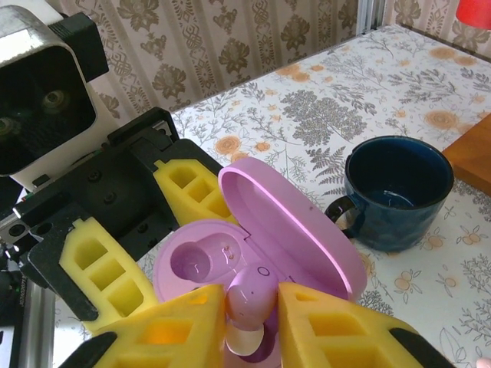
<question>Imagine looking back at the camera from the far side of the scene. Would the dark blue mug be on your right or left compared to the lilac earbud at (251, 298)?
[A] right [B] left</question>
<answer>[B]</answer>
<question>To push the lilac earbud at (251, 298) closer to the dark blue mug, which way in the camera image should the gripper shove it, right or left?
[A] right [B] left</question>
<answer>[A]</answer>
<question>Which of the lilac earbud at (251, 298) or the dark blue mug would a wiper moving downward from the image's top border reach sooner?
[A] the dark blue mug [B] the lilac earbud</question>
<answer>[A]</answer>
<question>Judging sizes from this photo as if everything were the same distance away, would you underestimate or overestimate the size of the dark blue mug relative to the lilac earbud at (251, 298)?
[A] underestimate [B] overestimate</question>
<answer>[A]</answer>
